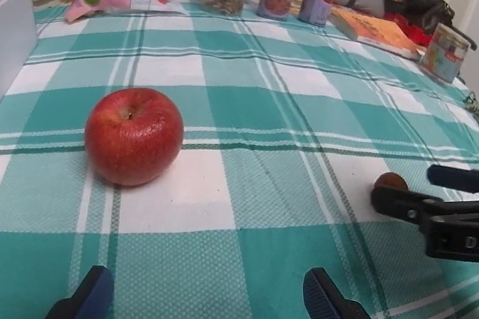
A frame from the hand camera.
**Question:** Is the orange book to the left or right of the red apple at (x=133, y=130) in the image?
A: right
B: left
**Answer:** A

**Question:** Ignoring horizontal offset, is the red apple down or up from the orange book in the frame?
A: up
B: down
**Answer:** B

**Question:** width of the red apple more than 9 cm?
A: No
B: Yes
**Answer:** A

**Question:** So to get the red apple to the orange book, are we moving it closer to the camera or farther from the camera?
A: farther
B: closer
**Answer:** A

